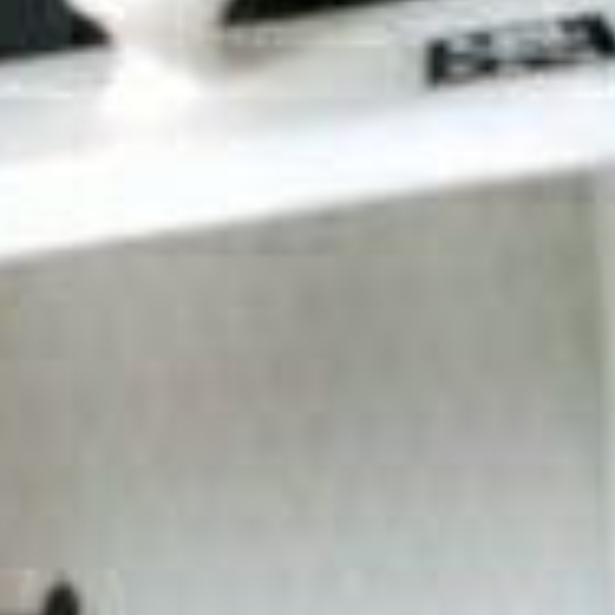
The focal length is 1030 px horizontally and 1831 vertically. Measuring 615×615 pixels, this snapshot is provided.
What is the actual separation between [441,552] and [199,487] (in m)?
0.03

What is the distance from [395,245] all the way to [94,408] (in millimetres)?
42

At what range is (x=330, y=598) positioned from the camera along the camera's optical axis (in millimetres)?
145

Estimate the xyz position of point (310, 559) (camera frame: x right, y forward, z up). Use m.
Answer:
(0.001, 0.144, -0.019)

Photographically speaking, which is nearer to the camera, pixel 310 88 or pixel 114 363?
pixel 310 88

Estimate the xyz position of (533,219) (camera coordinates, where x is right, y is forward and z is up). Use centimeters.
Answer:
(2.9, 13.1, 0.6)

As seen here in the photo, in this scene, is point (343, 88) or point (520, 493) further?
point (520, 493)

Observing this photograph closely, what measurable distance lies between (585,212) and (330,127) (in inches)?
2.10

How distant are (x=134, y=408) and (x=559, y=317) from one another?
5.7cm

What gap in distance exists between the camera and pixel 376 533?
0.14m

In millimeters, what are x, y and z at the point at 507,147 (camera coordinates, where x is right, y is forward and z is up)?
(17, 86, 8)

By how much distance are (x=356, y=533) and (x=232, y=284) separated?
0.084 ft

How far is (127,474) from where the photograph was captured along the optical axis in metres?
0.14

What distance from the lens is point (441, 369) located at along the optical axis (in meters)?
0.14

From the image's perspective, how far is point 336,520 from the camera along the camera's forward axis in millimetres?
142

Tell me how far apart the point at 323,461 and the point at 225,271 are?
0.77 inches

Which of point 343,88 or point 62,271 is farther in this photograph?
point 62,271

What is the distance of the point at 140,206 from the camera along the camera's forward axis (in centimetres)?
9.1

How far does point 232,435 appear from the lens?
0.466 ft

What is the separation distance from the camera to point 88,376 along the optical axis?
5.62 inches

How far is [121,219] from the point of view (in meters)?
0.09
